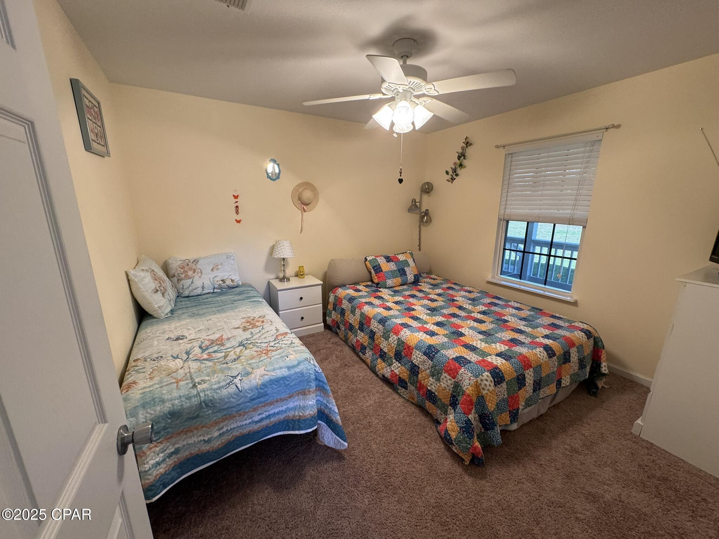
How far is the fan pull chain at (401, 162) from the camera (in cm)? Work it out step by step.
Endpoints: (400, 133), (400, 184)
Actual span ≈ 34.5 cm
Span in the image = 184 − 133 = 51 px
Focal length ≈ 290 px
Distance = focal length × actual span / span in the image = 290 × 34.5 / 51 = 196.2 cm
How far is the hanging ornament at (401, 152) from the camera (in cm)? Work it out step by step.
Endpoints: (400, 133), (400, 184)
Actual span ≈ 34.4 cm
Span in the image = 184 − 133 = 51 px
Distance = focal length × actual span / span in the image = 290 × 34.4 / 51 = 195.6 cm
